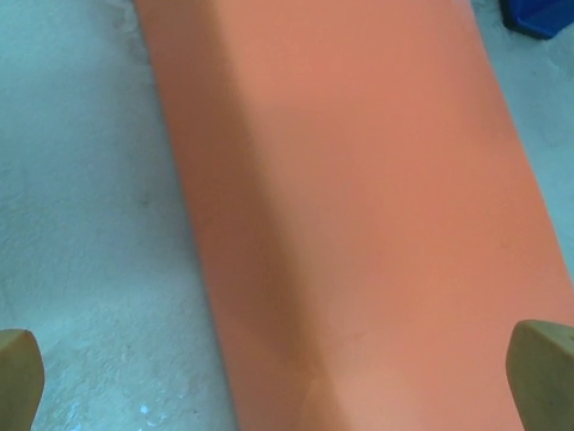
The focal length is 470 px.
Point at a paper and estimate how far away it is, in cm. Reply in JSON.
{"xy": [354, 178], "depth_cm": 16.5}
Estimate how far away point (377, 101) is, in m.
0.179
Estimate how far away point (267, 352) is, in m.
0.162
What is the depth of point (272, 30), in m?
0.163
